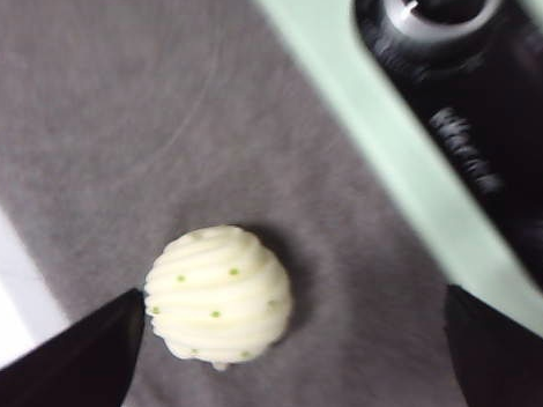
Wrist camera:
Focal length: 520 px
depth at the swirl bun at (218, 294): 19.1 cm
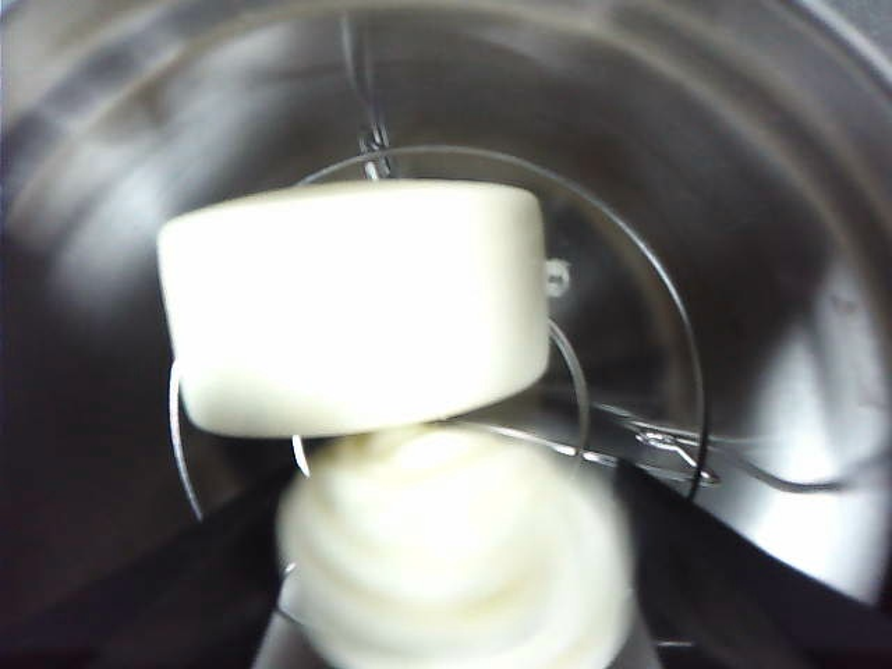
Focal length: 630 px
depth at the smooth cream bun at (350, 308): 8.4 cm
